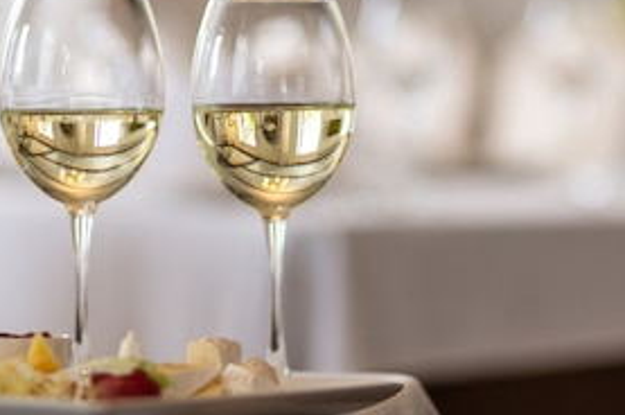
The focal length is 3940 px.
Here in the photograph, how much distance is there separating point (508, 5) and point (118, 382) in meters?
11.7

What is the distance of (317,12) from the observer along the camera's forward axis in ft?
6.39

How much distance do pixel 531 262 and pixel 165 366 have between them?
104 inches

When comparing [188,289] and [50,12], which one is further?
[188,289]

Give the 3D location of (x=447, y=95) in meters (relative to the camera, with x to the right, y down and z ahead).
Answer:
(0.34, -0.28, 9.95)

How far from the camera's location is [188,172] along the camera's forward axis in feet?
18.3

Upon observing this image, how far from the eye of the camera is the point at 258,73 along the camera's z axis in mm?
1925

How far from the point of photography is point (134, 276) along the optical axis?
14.3 ft

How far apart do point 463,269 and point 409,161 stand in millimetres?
1159

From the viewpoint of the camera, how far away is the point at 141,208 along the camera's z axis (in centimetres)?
458

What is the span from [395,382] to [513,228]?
2.55m

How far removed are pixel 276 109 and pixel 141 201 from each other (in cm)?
292

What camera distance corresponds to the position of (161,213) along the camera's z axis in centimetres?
444

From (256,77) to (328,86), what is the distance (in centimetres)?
4

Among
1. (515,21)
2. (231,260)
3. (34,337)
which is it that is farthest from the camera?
(515,21)

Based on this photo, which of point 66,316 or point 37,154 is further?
point 66,316

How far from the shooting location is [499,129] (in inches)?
380

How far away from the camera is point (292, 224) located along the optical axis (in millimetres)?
4165

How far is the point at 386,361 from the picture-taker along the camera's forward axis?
165 inches

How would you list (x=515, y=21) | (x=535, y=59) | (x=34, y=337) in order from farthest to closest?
(x=515, y=21) > (x=535, y=59) > (x=34, y=337)

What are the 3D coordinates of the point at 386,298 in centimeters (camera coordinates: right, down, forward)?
(8, 10, 422)

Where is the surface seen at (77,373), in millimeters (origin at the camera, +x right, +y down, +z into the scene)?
(-105, 75, 1780)
